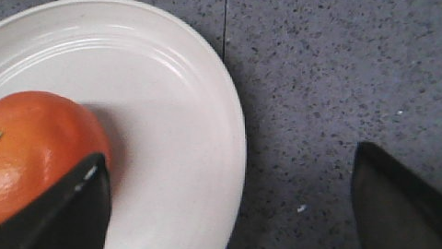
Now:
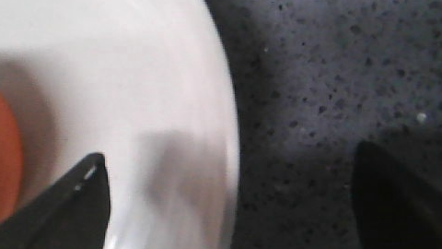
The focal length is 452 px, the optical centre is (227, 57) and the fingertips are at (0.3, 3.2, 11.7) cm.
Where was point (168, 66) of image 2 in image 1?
[203, 123]
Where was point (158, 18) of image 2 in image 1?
[201, 93]
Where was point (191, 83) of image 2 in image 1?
[217, 133]
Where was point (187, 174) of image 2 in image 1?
[207, 189]
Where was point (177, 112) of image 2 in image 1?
[205, 151]
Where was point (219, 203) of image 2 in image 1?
[228, 207]
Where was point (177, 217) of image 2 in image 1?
[199, 215]
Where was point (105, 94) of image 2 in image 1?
[161, 135]
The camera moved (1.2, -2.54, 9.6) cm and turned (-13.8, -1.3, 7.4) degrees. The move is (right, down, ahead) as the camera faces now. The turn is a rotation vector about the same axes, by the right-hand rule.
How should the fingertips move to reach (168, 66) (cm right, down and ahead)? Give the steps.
Same point in image 1: (203, 123)
Lens distortion: small
Corrected for the turn = (203, 123) rotated by (13.8, 1.3, -7.4) degrees = (215, 16)
Disparity in y = 16 - 66 = -50 px
Pixels from centre = 16 - 57 = -41 px
Depth = (focal length * move down - pixels from centre * move ahead) / disparity = (452 * (-2.54) - (-41) * 9.6) / (-50) = (-1148.08 - (-393.6)) / (-50) = -754.48 / (-50) = 15.1 cm
Right of the camera = (x - centre x) * depth / focal length = (168 - 227) * 15.1 / 452 = -2.0 cm
Down from the camera = (y - centre y) * depth / focal length = (66 - 57) * 15.1 / 452 = 0.3 cm
Offset = (right, down, depth) - fingertips = (-2.0, 0.3, 15.1) - (0.3, 3.2, 11.7) = (-2.3, -2.9, 3.4) cm
If I closed now, would that point be between the fingertips? no
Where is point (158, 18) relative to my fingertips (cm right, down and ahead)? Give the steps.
Same point in image 1: (201, 93)
Lens distortion: small
Corrected for the turn = (201, 93) rotated by (13.8, 1.3, -7.4) degrees = (209, -14)
Disparity in x = 209 - 158 = 51 px
Pixels from centre = 209 - 227 = -18 px
Depth = (focal length * move right - pixels from centre * move ahead) / disparity = (452 * 1.2 - (-18) * 9.6) / 51 = (542.4 - (-172.8)) / 51 = 715.2 / 51 = 14.0 cm
Right of the camera = (x - centre x) * depth / focal length = (158 - 227) * 14.0 / 452 = -2.1 cm
Down from the camera = (y - centre y) * depth / focal length = (18 - 57) * 14.0 / 452 = -1.2 cm
Offset = (right, down, depth) - fingertips = (-2.1, -1.2, 14.0) - (0.3, 3.2, 11.7) = (-2.4, -4.4, 2.3) cm
If I closed now, would that point be between the fingertips? no
